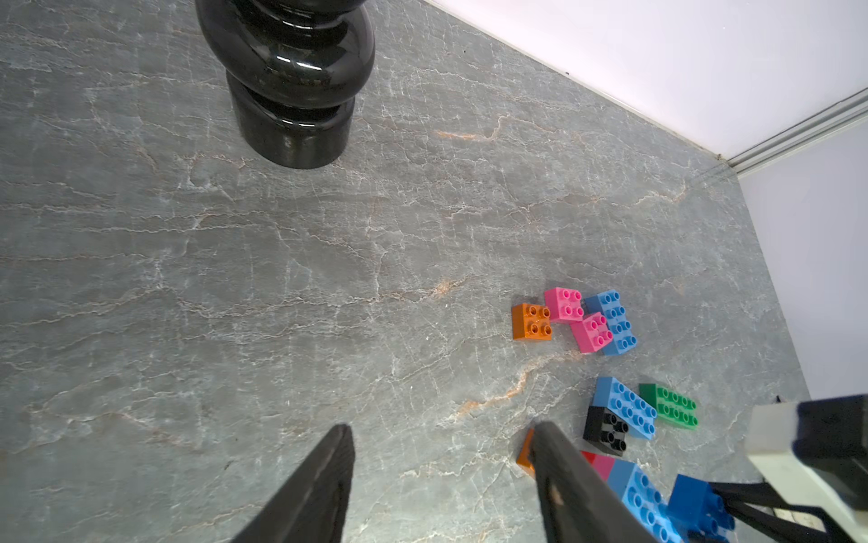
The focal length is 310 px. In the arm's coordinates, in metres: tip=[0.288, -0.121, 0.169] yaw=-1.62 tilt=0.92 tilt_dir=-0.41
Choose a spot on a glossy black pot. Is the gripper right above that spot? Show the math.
Glossy black pot: at (294, 50)
Where the gripper would land: (349, 414)
Offset right in the image ≈ -0.071 m
Offset up in the image ≈ 0.194 m
Image right, in the arm's axes = (cos(yaw), sin(yaw)) = (cos(-1.62), sin(-1.62)) = (-0.049, -0.999)
Image up, in the arm's axes = (-sin(yaw), cos(yaw)) = (0.999, -0.049)
Move = offset right * image right + offset up * image up = -0.071 * (-0.049, -0.999) + 0.194 * (0.999, -0.049) = (0.197, 0.061) m
Target = tip + move = (0.288, -0.121) + (0.197, 0.061) = (0.485, -0.060) m
Length of the move = sqrt(0.197^2 + 0.061^2) = 0.206 m
Lined up (within 0.02 m)? 0.206 >= 0.02, so no
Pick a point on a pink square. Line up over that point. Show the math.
Pink square: at (562, 298)
Where the gripper would land: (349, 414)
Offset right in the image ≈ 0.203 m
Offset up in the image ≈ 0.100 m
Image right, in the arm's axes = (cos(yaw), sin(yaw)) = (cos(-1.62), sin(-1.62)) = (-0.049, -0.999)
Image up, in the arm's axes = (-sin(yaw), cos(yaw)) = (0.999, -0.049)
Move = offset right * image right + offset up * image up = 0.203 * (-0.049, -0.999) + 0.100 * (0.999, -0.049) = (0.090, -0.208) m
Target = tip + move = (0.288, -0.121) + (0.090, -0.208) = (0.378, -0.329) m
Length of the move = sqrt(0.090^2 + (-0.208)^2) = 0.227 m
Lined up before moving (within 0.02 m)? 0.227 >= 0.02, so no
